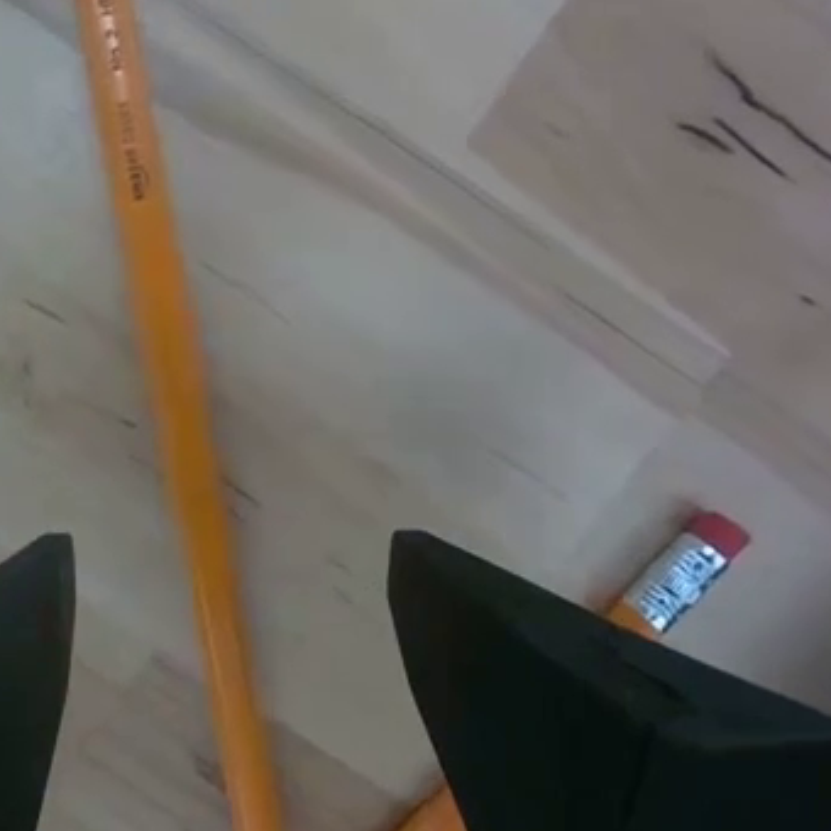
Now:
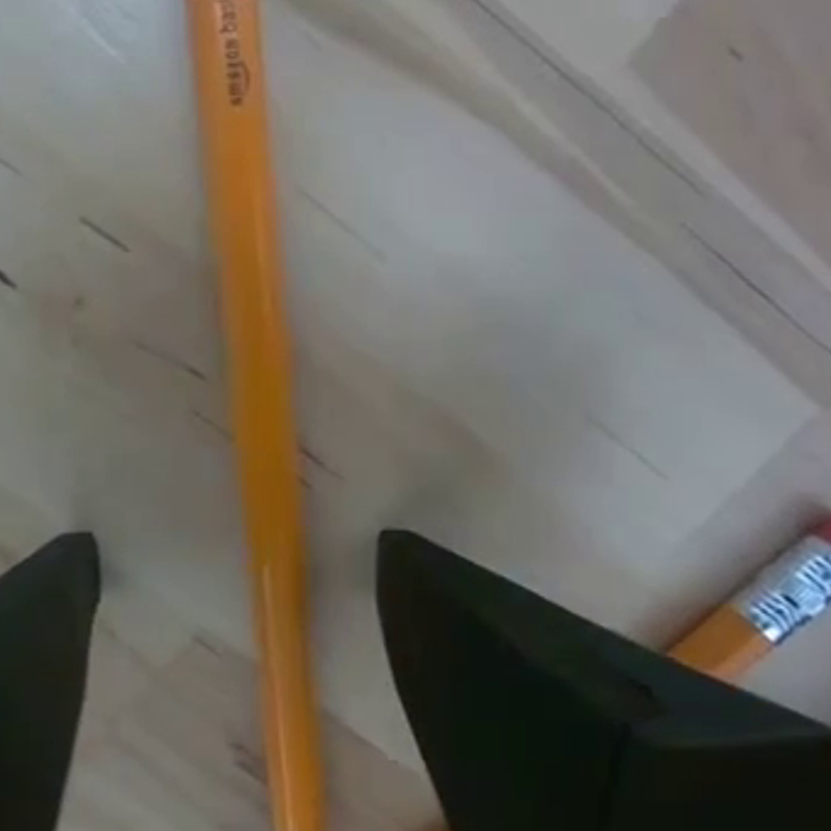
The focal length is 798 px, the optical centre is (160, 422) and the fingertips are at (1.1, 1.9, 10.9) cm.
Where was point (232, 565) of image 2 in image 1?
[177, 590]
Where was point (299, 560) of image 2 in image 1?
[235, 584]
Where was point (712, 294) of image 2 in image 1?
[570, 330]
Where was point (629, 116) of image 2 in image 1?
[476, 187]
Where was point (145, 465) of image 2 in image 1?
[94, 506]
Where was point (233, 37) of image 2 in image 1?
[132, 147]
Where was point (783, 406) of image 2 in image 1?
[643, 421]
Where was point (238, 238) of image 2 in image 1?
[152, 304]
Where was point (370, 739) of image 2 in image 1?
[321, 747]
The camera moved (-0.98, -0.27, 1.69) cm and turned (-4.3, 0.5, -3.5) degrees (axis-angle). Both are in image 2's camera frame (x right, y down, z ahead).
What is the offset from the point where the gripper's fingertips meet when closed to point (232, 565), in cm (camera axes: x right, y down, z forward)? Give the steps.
In image 1: (177, 590)
Lens distortion: small
With the camera's turn undone = (177, 590) rotated by (4.3, -0.5, 3.5) degrees = (162, 529)
Disparity in x = 162 - 232 = -70 px
Pixels from centre = 162 - 160 = 2 px
Depth = (focal length × move right - pixels from centre × move ahead) / disparity = (798 × (-0.98) - 2 × 1.69) / (-70) = (-782.04 - 3.38) / (-70) = -785.42 / (-70) = 11.2 cm
Right of the camera = (x - centre x) × depth / focal length = (232 - 160) × 11.2 / 798 = 1.0 cm
Down from the camera = (y - centre y) × depth / focal length = (565 - 422) × 11.2 / 798 = 2.0 cm
Offset = (right, down, depth) - fingertips = (1.0, 2.0, 11.2) - (1.1, 1.9, 10.9) = (-0.1, 0.1, 0.3) cm
Is that point where the fingertips would close? yes
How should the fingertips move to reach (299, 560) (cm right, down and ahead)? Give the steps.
In image 1: (235, 584)
Lens distortion: small
With the camera's turn undone = (235, 584) rotated by (4.3, -0.5, 3.5) degrees = (219, 526)
Disparity in x = 219 - 299 = -80 px
Pixels from centre = 219 - 160 = 59 px
Depth = (focal length × move right - pixels from centre × move ahead) / disparity = (798 × (-0.98) - 59 × 1.69) / (-80) = (-782.04 - 99.71) / (-80) = -881.75 / (-80) = 11.0 cm
Right of the camera = (x - centre x) × depth / focal length = (299 - 160) × 11.0 / 798 = 1.9 cm
Down from the camera = (y - centre y) × depth / focal length = (560 - 422) × 11.0 / 798 = 1.9 cm
Offset = (right, down, depth) - fingertips = (1.9, 1.9, 11.0) - (1.1, 1.9, 10.9) = (0.8, 0.0, 0.1) cm
Is that point where the fingertips would close? yes
